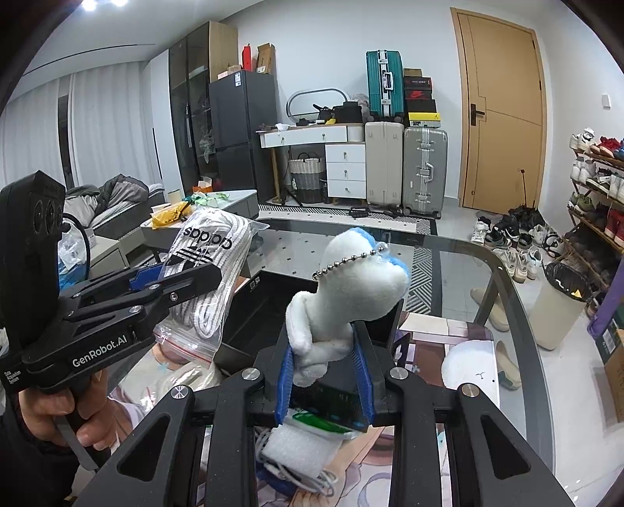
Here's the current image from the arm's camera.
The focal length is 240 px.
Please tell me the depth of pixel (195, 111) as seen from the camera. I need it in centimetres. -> Approximately 202.6 centimetres
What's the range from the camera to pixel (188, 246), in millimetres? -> Approximately 157 millimetres
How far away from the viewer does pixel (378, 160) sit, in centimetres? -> Approximately 172.1 centimetres
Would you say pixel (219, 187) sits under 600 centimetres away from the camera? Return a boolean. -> True
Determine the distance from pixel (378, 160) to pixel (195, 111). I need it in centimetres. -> Approximately 216.7 centimetres
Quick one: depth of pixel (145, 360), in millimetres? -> Approximately 249 millimetres
